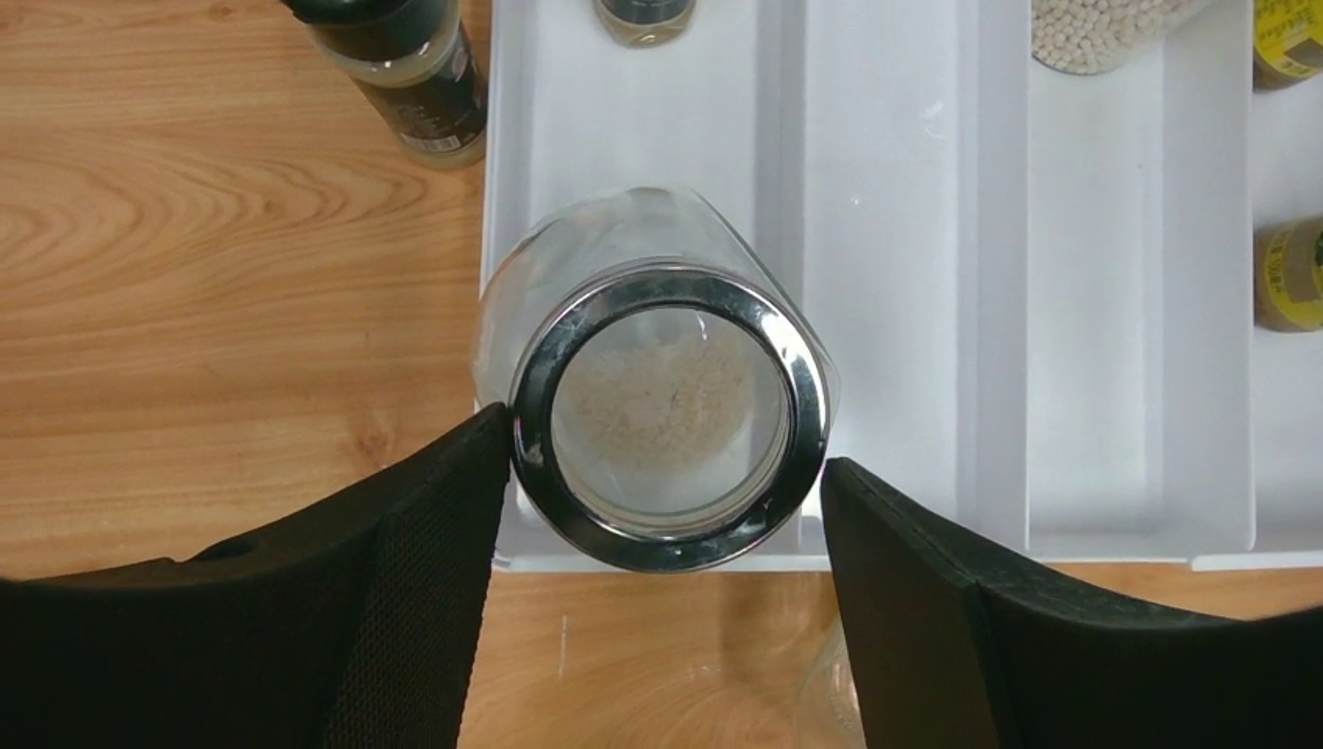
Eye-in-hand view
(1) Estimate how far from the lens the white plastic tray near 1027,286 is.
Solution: It's about 24.5 centimeters away.
